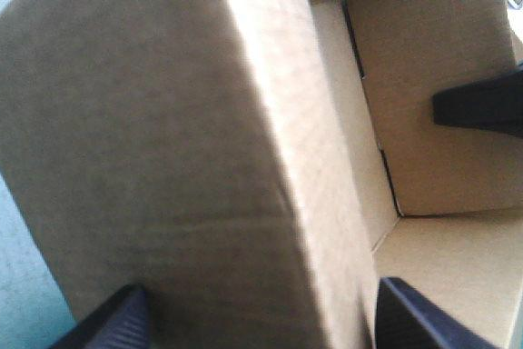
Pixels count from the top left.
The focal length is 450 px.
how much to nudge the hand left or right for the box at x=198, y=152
13 mm to the left.
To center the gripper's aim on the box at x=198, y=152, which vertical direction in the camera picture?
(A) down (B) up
B
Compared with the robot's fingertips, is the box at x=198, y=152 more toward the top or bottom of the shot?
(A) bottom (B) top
B
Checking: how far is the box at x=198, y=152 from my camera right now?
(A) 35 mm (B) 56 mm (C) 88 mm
C
